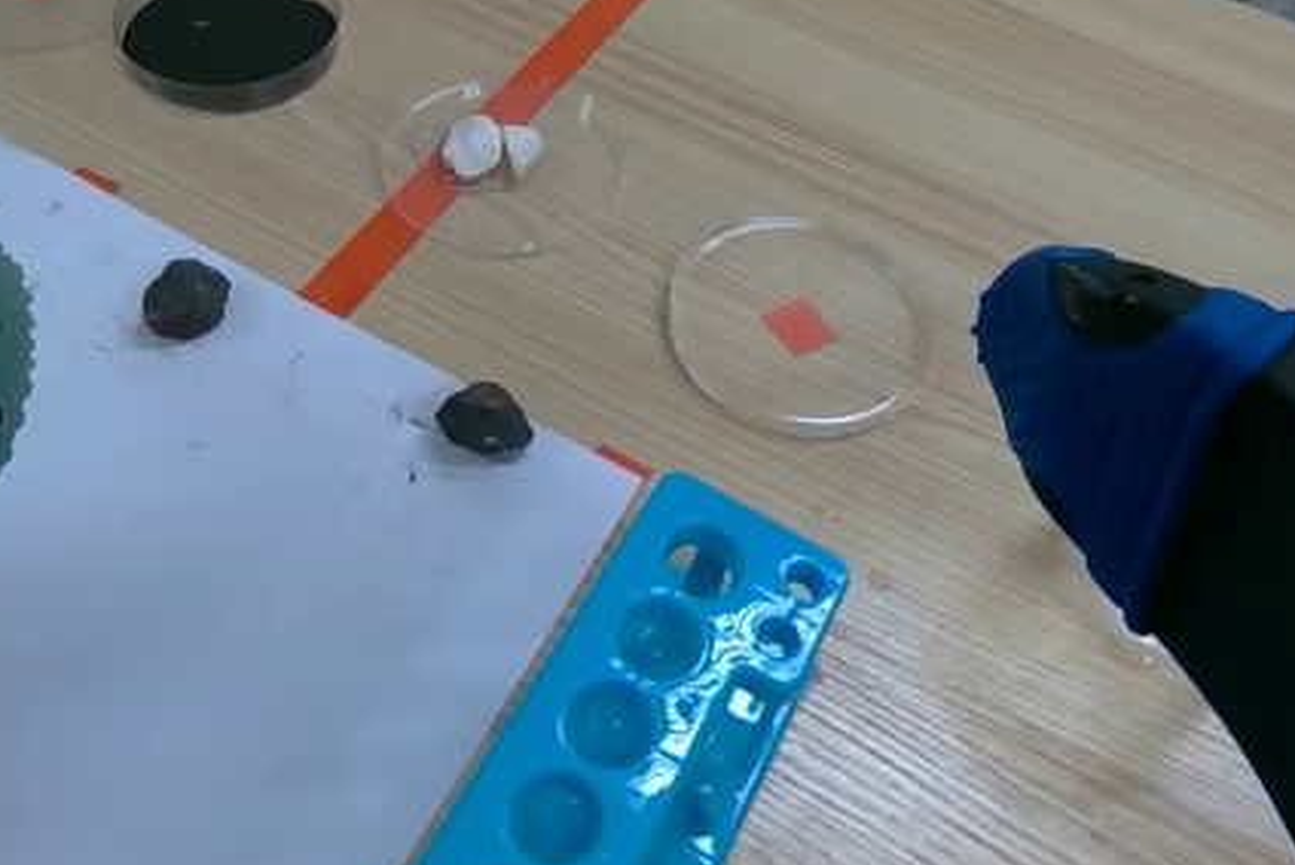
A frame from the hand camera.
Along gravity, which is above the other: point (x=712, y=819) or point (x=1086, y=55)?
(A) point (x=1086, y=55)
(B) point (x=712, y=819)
(B)
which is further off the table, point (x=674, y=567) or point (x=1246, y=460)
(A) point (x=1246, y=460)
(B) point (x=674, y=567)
(A)
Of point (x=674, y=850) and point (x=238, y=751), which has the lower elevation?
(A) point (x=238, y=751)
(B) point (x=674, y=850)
(A)
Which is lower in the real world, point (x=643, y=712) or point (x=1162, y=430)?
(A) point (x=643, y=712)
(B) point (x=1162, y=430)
(A)
